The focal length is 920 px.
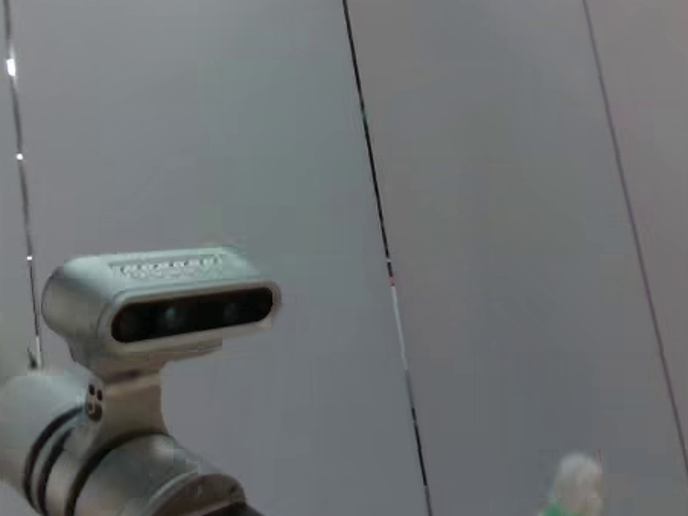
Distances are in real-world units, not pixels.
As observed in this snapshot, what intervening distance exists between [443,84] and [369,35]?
16.9 cm

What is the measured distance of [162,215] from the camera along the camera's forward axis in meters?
1.017

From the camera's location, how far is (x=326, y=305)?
1074 mm

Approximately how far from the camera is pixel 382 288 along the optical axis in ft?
3.619

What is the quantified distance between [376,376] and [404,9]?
16.71 inches

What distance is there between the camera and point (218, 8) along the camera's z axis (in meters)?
1.074

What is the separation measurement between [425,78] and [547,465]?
0.428 meters

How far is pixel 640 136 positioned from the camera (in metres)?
0.740

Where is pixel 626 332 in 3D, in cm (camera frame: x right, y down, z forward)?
(24.2, 6.4, 78.0)

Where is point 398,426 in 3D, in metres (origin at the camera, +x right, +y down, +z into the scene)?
(0.064, 0.199, 1.091)

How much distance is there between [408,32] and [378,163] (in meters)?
0.163

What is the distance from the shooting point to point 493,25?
2.929 feet

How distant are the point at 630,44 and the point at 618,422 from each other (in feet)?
1.062

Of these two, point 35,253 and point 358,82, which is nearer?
point 35,253

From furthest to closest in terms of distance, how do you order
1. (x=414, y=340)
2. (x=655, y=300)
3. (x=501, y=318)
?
(x=414, y=340) → (x=501, y=318) → (x=655, y=300)

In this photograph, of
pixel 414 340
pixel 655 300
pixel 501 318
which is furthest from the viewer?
pixel 414 340

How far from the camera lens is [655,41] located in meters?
0.724

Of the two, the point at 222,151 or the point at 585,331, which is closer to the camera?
the point at 585,331

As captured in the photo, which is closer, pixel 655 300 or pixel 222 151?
pixel 655 300

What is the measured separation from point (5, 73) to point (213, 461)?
0.459 meters

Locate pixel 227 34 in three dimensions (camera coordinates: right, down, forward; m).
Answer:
(-0.134, -0.259, 1.073)

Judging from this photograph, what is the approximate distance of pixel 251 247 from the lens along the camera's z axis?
1.048 meters

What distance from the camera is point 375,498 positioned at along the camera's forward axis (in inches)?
41.94
